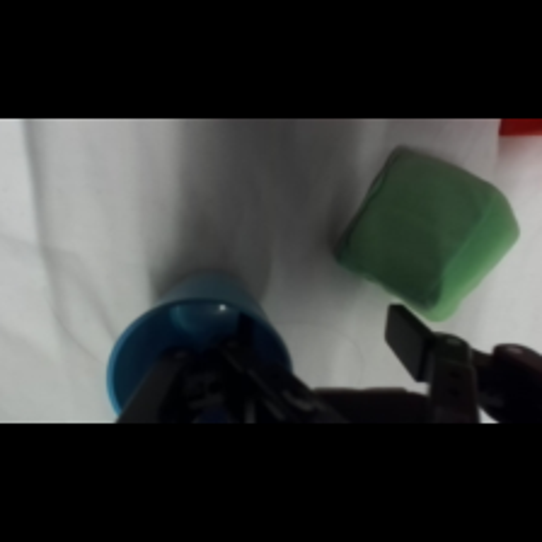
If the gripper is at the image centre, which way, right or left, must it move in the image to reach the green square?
right
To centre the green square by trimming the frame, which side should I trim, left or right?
left
